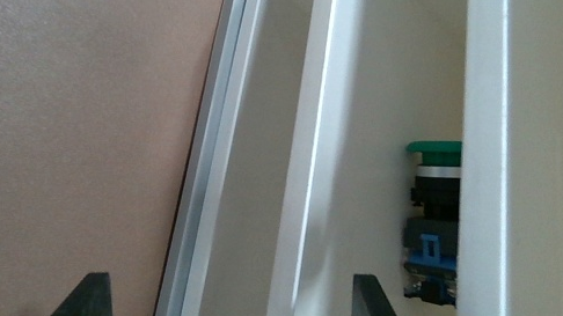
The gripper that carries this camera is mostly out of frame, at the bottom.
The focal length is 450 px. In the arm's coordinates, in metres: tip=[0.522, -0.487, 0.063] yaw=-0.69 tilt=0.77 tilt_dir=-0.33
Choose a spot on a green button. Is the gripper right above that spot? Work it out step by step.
Green button: pixel (432, 153)
Spot straight below the gripper: (141, 280)
Gap right in the picture ≈ 0.104 m
Gap up in the picture ≈ 0.058 m
Picture right, in the arm's axes = (cos(yaw), sin(yaw)) = (cos(-0.69), sin(-0.69)) = (0.771, -0.637)
Picture up, in the arm's axes = (-sin(yaw), cos(yaw)) = (0.637, 0.771)
Move = gap right * picture right + gap up * picture up = 0.104 * (0.771, -0.637) + 0.058 * (0.637, 0.771) = (0.117, -0.022) m
New position = tip + move = (0.522, -0.487) + (0.117, -0.022) = (0.639, -0.509) m
Length of the move = sqrt(0.117^2 + (-0.022)^2) = 0.119 m
Lined up (within 0.02 m)? 0.119 >= 0.02, so no
